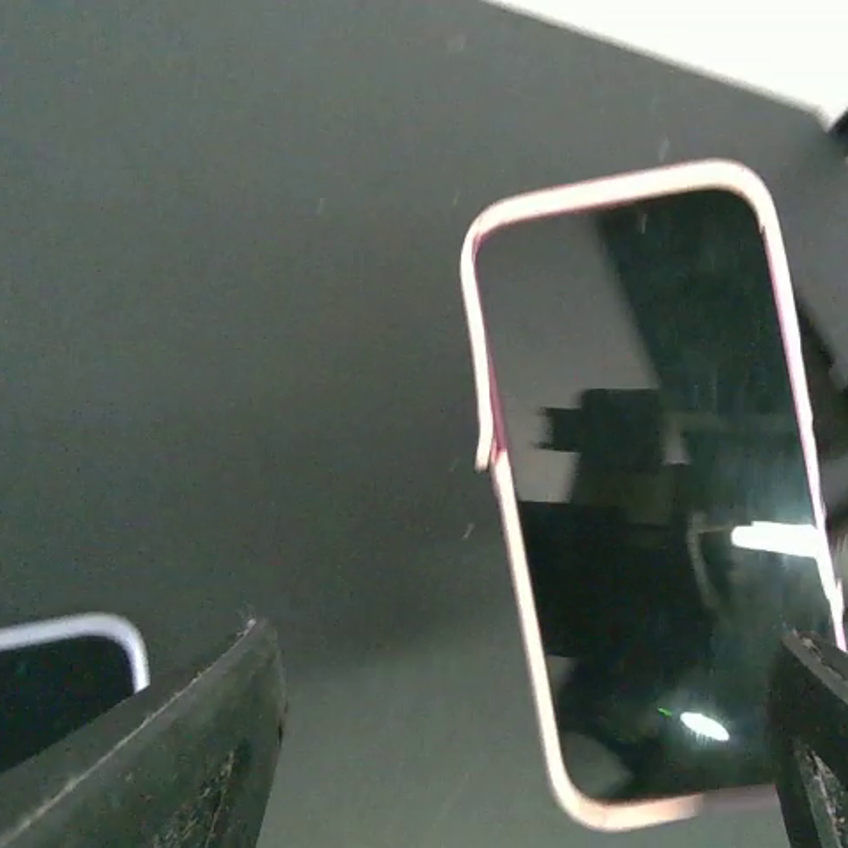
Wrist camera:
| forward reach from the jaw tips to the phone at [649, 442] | 7.5 centimeters |
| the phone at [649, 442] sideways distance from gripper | right: 2.9 centimeters |
